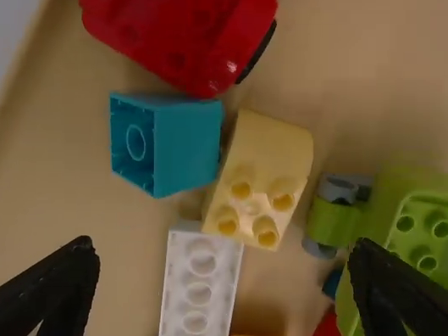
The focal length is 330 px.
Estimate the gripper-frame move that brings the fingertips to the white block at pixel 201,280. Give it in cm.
left by 0.9 centimeters, down by 5.3 centimeters, forward by 3.6 centimeters
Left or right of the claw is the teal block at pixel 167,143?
left
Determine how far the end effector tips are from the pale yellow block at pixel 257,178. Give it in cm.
roughly 3.8 centimeters
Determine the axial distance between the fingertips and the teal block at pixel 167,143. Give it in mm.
roughly 28 millimeters
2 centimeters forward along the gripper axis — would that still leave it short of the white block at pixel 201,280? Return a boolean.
true
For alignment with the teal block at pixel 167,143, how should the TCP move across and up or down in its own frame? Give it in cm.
left by 1.8 centimeters, up by 2.1 centimeters
